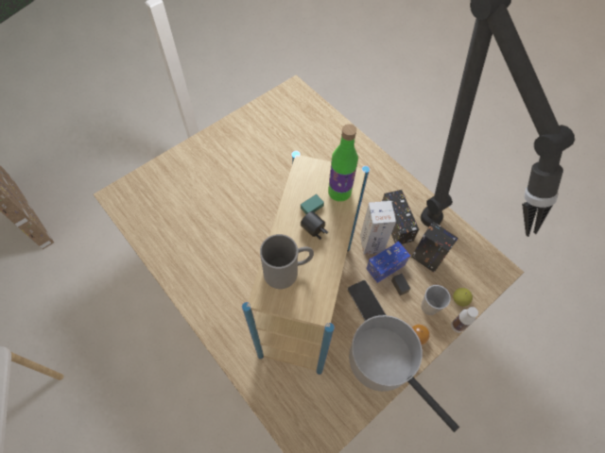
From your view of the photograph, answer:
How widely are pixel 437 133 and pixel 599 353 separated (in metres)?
1.426

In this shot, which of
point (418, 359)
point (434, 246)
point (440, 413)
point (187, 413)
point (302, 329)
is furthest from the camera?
point (187, 413)

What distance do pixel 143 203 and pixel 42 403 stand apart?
3.485ft

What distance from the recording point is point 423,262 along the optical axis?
60.32 inches

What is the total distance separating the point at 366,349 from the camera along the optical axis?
1401mm

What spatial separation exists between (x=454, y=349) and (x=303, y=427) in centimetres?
106.6

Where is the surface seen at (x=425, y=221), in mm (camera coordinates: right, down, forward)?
(434, -18, 1595)

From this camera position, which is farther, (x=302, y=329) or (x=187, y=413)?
(x=187, y=413)

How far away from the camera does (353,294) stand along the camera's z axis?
1483 mm

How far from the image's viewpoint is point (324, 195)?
3.680 ft

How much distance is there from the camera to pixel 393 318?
1.342m

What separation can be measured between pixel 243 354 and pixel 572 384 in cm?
156.5

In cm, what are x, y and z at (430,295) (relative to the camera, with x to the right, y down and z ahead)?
(41.3, 22.4, 145.9)

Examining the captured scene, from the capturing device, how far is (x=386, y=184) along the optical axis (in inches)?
67.10

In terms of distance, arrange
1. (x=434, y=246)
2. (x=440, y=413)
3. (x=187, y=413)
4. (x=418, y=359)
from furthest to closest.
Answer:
(x=187, y=413) → (x=434, y=246) → (x=418, y=359) → (x=440, y=413)

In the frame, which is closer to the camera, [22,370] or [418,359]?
[418,359]

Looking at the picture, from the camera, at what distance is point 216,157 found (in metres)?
1.755

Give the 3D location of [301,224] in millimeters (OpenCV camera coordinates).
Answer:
(-3, -5, 1054)

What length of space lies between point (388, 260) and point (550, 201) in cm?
51.4

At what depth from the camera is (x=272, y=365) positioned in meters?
1.378

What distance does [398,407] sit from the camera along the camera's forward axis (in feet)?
6.487

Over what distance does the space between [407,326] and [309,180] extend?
535 millimetres
